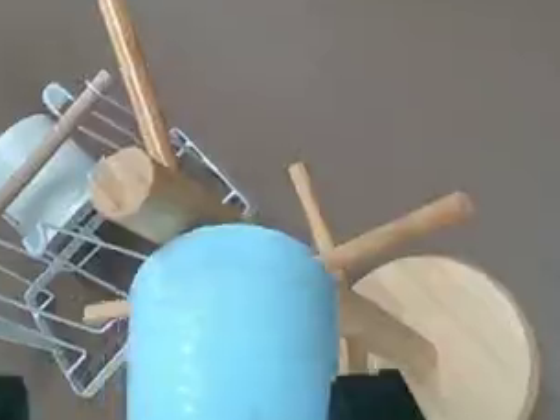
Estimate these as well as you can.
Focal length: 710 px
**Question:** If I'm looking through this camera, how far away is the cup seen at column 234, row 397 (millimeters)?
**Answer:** ~171 millimeters

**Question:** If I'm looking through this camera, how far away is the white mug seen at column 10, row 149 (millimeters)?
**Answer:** ~543 millimeters

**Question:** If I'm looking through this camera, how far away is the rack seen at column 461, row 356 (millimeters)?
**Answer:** ~490 millimeters

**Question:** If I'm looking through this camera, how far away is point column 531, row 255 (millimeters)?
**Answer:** ~507 millimeters

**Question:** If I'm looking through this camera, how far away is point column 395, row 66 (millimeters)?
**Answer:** ~607 millimeters

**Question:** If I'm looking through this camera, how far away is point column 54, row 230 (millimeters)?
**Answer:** ~530 millimeters

